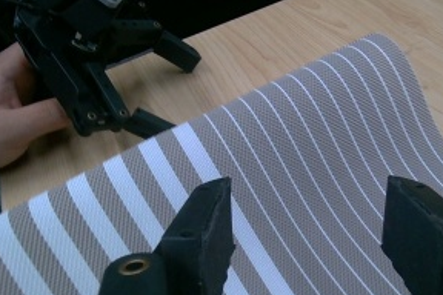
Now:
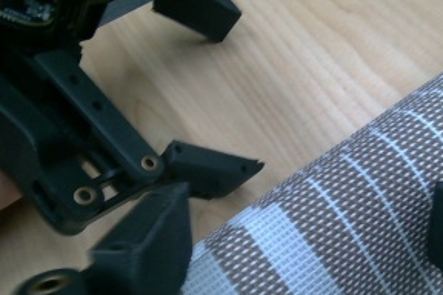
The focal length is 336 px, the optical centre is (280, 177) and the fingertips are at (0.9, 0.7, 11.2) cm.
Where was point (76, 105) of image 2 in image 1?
[97, 83]
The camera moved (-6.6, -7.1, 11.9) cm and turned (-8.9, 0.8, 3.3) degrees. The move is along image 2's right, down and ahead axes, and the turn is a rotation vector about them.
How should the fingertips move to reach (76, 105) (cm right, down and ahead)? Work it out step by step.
Same point in image 1: (97, 83)
Lens distortion: small
Without the rotation = (97, 83) rotated by (8.9, -0.8, -3.3) degrees = (73, 35)
Shift in y = 35 - 105 = -70 px
Pixels from centre = 35 - 177 = -142 px
Depth = (focal length * move down - pixels from centre * move ahead) / shift = (336 * (-7.1) - (-142) * 11.9) / (-70) = (-2385.6 - (-1689.8)) / (-70) = -695.8 / (-70) = 9.9 cm
Right of the camera = (x - centre x) * depth / focal length = (76 - 280) * 9.9 / 336 = -6.0 cm
Down from the camera = (y - centre y) * depth / focal length = (105 - 177) * 9.9 / 336 = -2.1 cm
From the fingertips = (right, down, depth) - fingertips = (-6.0, -2.1, 9.9) - (0.9, 0.7, 11.2) = (-6.9, -2.8, -1.3) cm
Between the fingers? no
